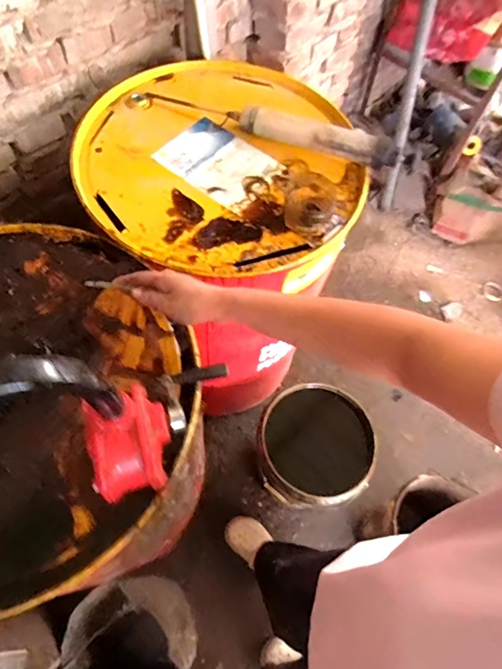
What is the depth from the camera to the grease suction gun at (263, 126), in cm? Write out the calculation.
Opposite edges: (130, 95), (395, 155)
Actual span parallel to the image plane: about 53.0 cm
Span in pixels = sqrt((395 - 130)^2 + (155 - 95)^2) = 272 px
Focal length: about 430 px
Distance = focal length * actual span / span in pixels = 430 * 53.0 / 272 = 83.8 cm
